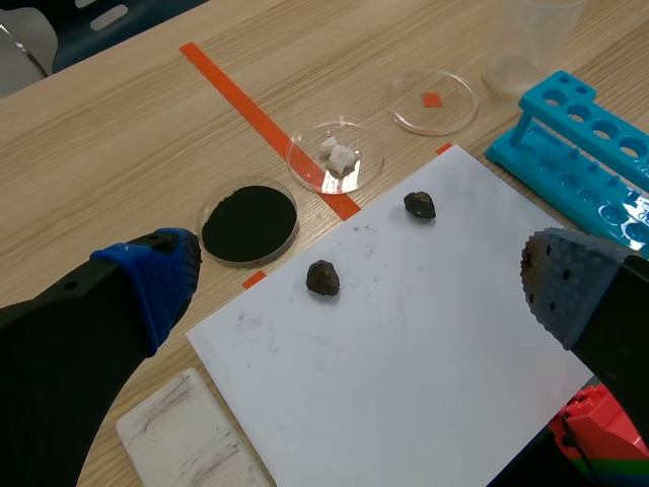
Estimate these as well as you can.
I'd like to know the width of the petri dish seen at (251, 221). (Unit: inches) 3.6 in
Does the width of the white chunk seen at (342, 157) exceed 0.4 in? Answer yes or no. yes
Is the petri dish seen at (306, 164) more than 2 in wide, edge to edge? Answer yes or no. yes
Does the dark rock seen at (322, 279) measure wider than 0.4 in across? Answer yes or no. yes
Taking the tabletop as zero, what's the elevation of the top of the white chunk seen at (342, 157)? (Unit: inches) 0.6 in
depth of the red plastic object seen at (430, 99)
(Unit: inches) 16.3 in
